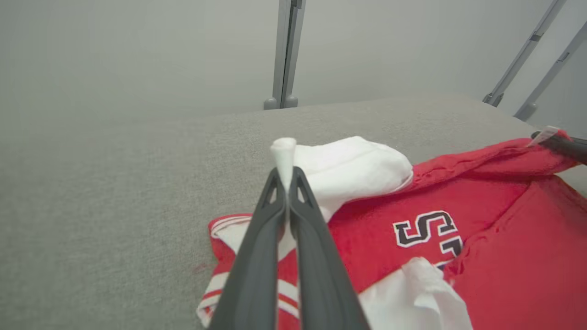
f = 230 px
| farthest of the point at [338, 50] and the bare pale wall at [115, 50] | The point at [338, 50] |
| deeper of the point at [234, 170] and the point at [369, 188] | The point at [234, 170] |
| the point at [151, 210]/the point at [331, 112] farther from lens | The point at [331, 112] |
